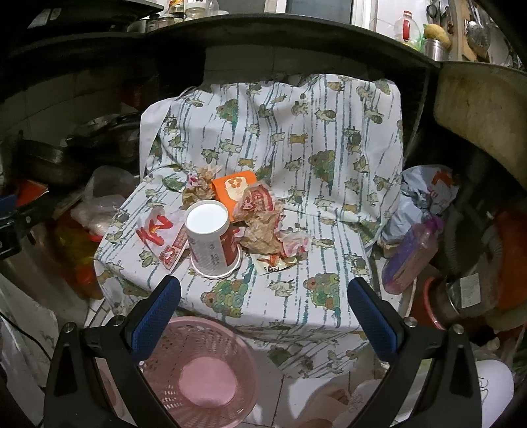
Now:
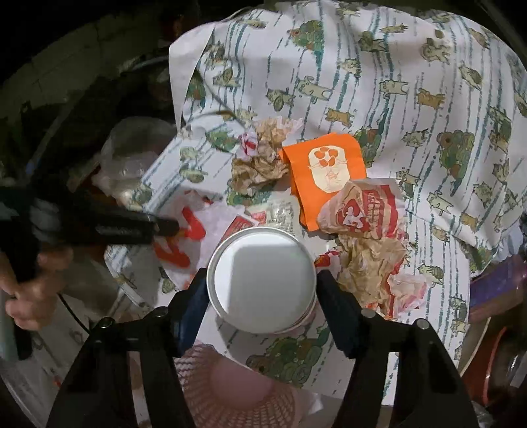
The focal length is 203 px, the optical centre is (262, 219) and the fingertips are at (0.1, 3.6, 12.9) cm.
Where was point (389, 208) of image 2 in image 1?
[266, 196]
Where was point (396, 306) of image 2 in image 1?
[286, 248]
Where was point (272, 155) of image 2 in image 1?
[205, 185]
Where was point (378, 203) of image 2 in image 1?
[259, 195]
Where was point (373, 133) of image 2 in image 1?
[267, 168]
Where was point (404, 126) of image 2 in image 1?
[284, 159]
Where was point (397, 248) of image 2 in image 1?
[275, 215]
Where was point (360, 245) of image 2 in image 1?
[254, 217]
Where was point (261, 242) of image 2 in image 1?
[204, 207]
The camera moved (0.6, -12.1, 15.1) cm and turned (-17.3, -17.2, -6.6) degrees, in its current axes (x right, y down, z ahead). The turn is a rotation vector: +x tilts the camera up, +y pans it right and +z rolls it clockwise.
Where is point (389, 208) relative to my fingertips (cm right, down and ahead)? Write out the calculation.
Match in image 1: (266, 196)
Lens distortion: large, but it mostly cancels out here
With the camera's turn undone = (266, 196) rotated by (17.3, 17.2, 6.6) degrees = (340, 130)
Parallax in y = 130 - 208 = -78 px
Pixels from centre = 130 - 219 = -89 px
Depth = (focal length · move down - pixels from centre · move ahead) / parallax = (203 · (-12.1) - (-89) · 15.1) / (-78) = (-2456.3 - (-1343.9)) / (-78) = -1112.4 / (-78) = 14.3 cm
Right of the camera ≈ 10.4 cm
Down from the camera ≈ -0.9 cm
From the fingertips = (right, down, depth) - fingertips = (10.4, -0.9, 14.3) - (0.1, 3.6, 12.9) = (10.3, -4.5, 1.4) cm
Would the fingertips close on that exact spot? no
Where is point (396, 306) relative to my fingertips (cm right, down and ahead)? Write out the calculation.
Match in image 1: (286, 248)
Lens distortion: too large to triangulate
Depth ≈ 14.8 cm
Right of the camera ≈ 12.6 cm
Down from the camera ≈ 8.2 cm
From the fingertips = (right, down, depth) - fingertips = (12.6, 8.2, 14.8) - (0.1, 3.6, 12.9) = (12.5, 4.6, 1.9) cm
Would the fingertips close on that exact spot? no
